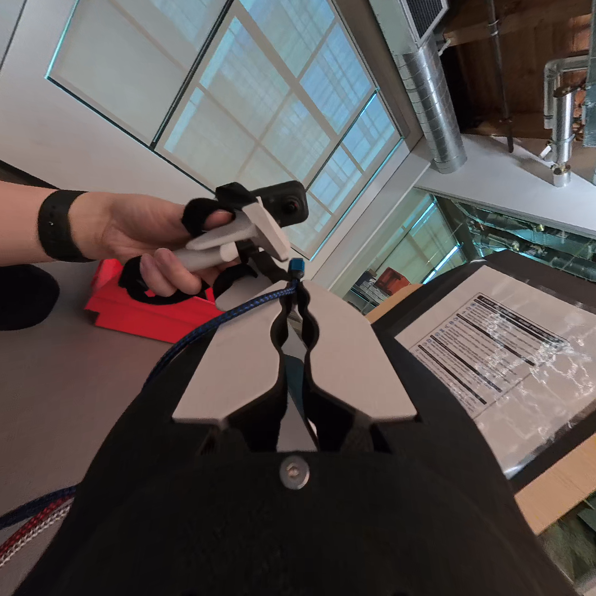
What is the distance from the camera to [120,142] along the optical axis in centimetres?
210.8

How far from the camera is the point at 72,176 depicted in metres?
2.085

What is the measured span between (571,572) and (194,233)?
4606mm

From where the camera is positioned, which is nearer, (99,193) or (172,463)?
(172,463)

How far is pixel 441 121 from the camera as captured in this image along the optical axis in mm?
2554

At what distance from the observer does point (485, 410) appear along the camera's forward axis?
13.15 inches

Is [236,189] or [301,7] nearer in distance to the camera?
[236,189]

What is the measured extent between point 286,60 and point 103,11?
1.431 metres

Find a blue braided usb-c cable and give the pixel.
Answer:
(225, 314)

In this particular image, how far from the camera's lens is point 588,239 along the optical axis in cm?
257.1

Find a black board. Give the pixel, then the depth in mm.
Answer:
(506, 266), 440 mm

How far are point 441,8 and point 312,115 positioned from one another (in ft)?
4.190

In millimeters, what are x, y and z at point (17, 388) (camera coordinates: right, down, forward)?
(-260, 84, 232)

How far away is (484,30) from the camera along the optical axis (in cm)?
200.5

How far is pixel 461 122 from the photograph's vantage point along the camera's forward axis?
3155 mm

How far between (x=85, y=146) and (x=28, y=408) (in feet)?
8.806

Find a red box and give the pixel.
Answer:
(145, 309)

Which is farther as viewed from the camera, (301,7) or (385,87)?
(385,87)

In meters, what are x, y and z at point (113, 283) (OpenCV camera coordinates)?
(-0.232, -0.018, 0.314)

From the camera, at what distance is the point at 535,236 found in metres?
3.009
